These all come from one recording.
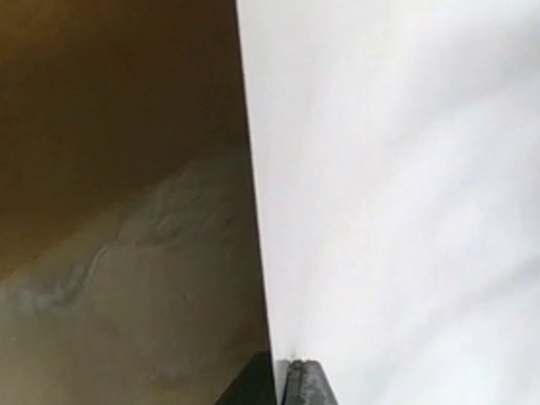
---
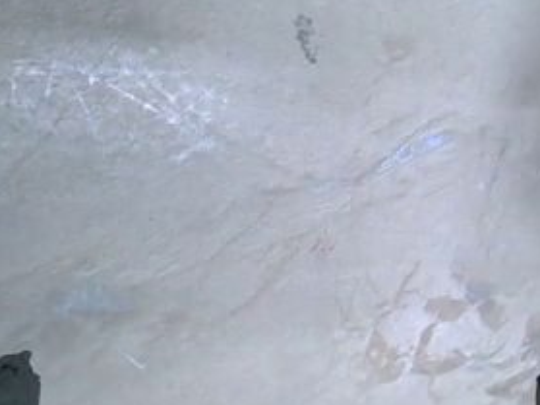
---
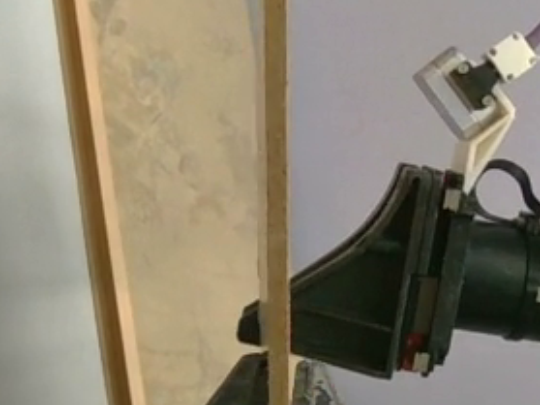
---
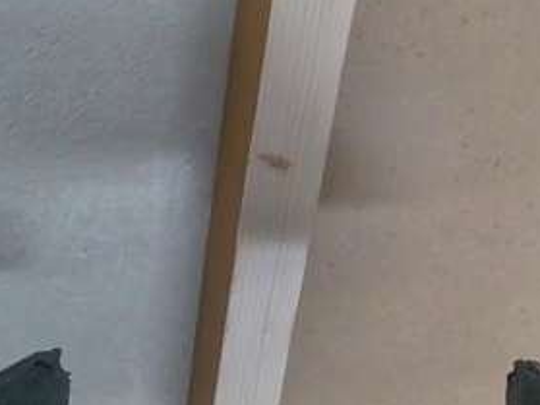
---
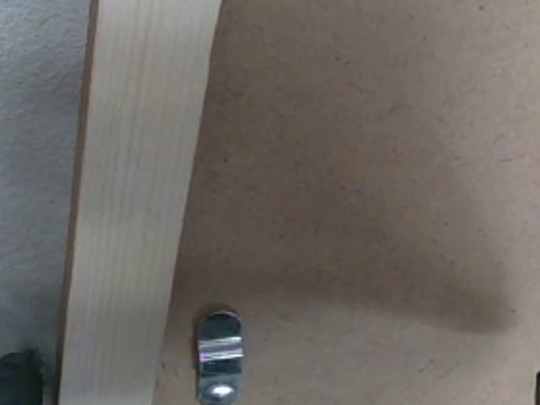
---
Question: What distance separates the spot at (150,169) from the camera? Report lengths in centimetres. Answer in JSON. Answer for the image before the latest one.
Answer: {"value_cm": 16.7}

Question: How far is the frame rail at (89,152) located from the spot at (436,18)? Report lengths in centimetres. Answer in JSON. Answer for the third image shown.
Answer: {"value_cm": 49.0}

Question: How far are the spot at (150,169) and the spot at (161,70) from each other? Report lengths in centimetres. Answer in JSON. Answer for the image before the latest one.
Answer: {"value_cm": 2.0}

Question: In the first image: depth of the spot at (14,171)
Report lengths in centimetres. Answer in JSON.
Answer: {"value_cm": 17.0}

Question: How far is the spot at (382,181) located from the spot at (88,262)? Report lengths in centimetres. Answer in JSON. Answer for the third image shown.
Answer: {"value_cm": 44.8}

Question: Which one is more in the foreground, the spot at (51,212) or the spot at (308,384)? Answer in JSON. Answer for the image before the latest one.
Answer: {"value": "spot at (51,212)"}

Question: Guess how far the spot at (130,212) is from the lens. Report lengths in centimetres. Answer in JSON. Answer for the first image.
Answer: {"value_cm": 19.4}

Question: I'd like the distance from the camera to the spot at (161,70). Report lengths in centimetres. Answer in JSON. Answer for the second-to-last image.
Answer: {"value_cm": 15.9}

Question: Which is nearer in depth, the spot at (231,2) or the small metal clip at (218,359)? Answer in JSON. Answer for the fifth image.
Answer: {"value": "spot at (231,2)"}

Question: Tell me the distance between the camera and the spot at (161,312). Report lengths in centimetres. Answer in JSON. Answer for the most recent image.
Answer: {"value_cm": 14.5}

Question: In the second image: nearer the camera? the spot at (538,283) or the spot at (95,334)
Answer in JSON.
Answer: {"value": "spot at (95,334)"}

